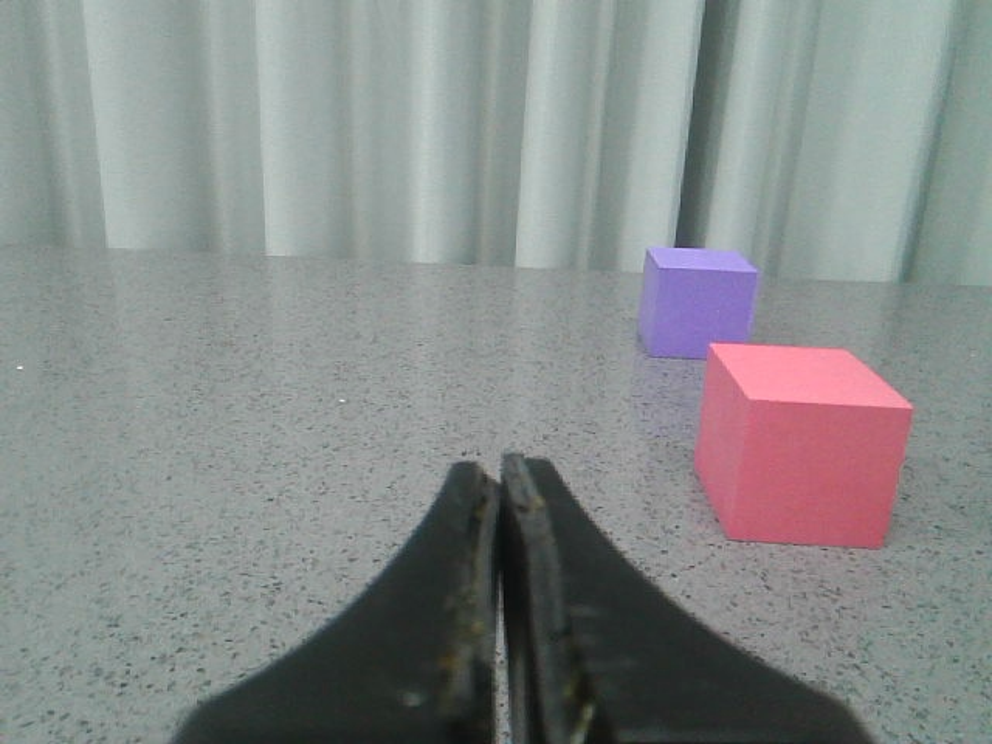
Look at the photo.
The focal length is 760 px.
Operator: If this photo were printed across a two-page spread, which page would the purple cube at pixel (x=698, y=298) be on, left or right?
Robot: right
Operator: Sorting items by how far they are from the camera, farthest first, does the purple cube at pixel (x=698, y=298) come after the red-pink cube at pixel (x=803, y=430)?
Robot: no
Operator: When the red-pink cube at pixel (x=803, y=430) is dragged toward the photo's centre, which side of it trails, left or right?
Robot: right
Operator: To get the purple cube at pixel (x=698, y=298) sharp after focusing on the red-pink cube at pixel (x=803, y=430), would the focus have to move farther out?
Robot: yes
